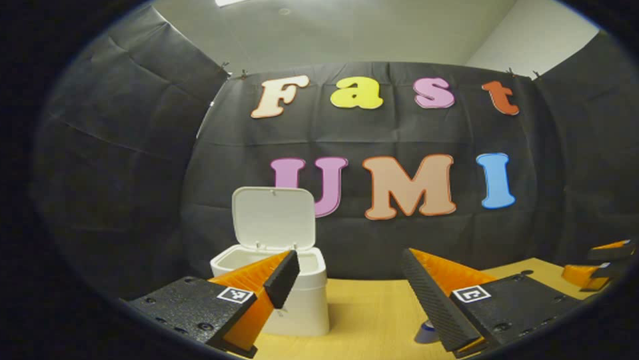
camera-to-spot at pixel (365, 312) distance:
0.50 m
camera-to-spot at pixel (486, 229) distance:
0.60 m
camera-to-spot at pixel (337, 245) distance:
0.75 m
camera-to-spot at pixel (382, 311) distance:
0.49 m
